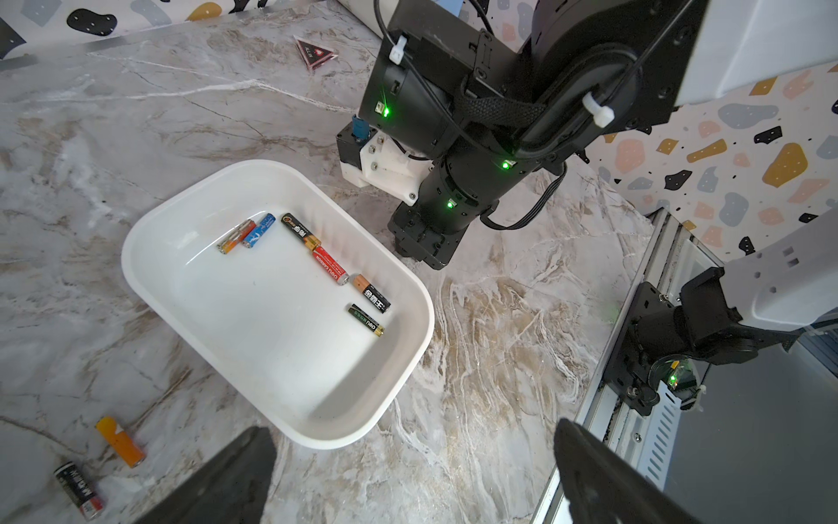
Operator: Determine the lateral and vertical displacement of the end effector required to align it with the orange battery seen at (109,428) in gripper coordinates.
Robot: left by 23.3 cm, down by 11.2 cm
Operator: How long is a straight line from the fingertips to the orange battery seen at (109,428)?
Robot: 27.4 cm
